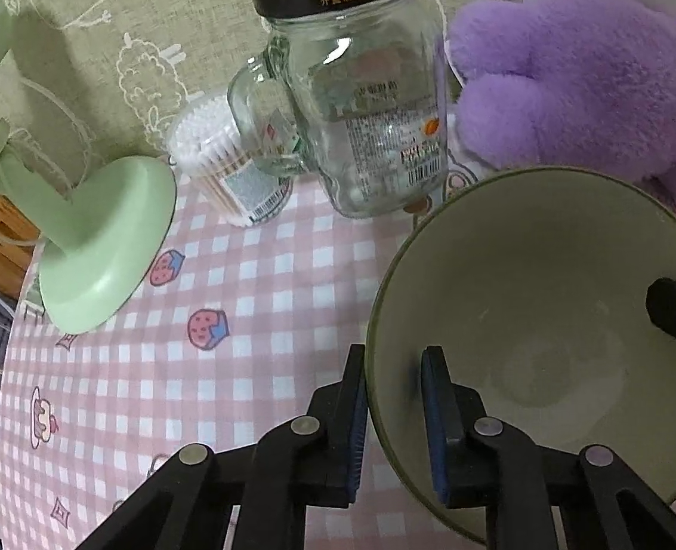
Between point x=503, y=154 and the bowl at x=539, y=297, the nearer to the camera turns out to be the bowl at x=539, y=297.
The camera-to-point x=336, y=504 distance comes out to 0.067 meters.
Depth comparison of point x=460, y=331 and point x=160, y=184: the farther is point x=160, y=184.
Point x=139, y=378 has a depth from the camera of 0.205 meters.
